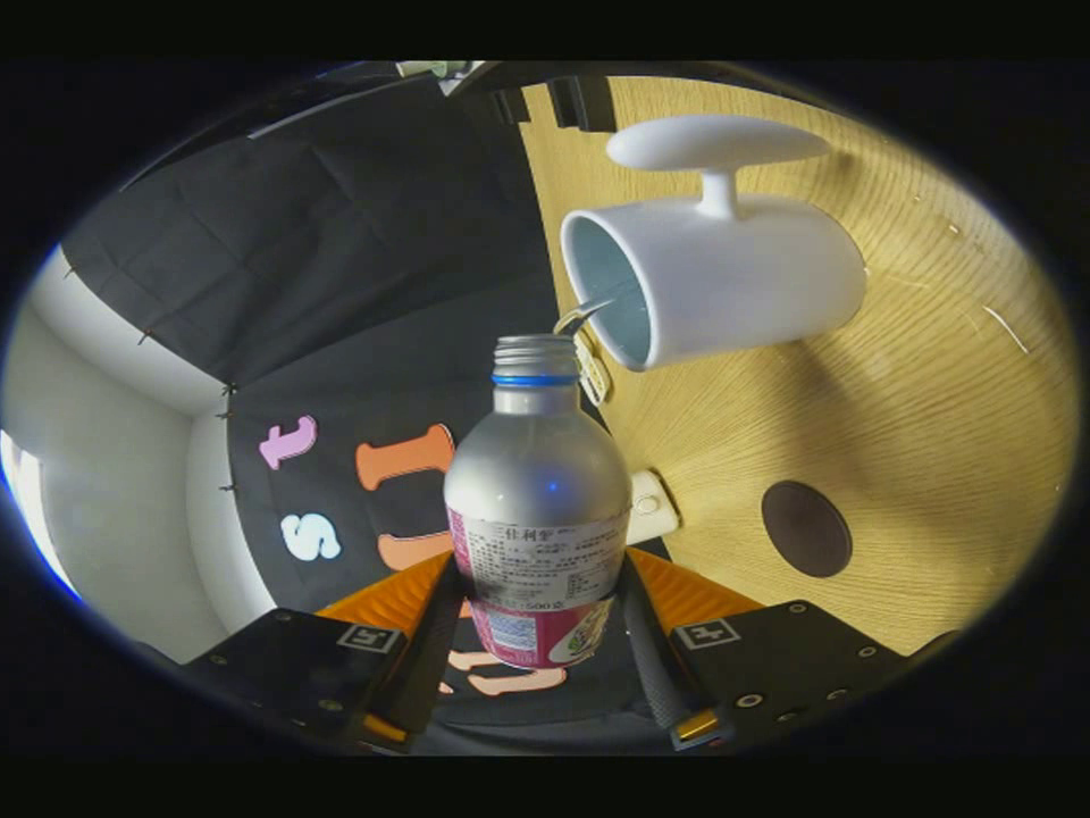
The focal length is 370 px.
Tell me if the bottle would slide into a 130 millimeters opening without touching the sides. (Y/N) Y
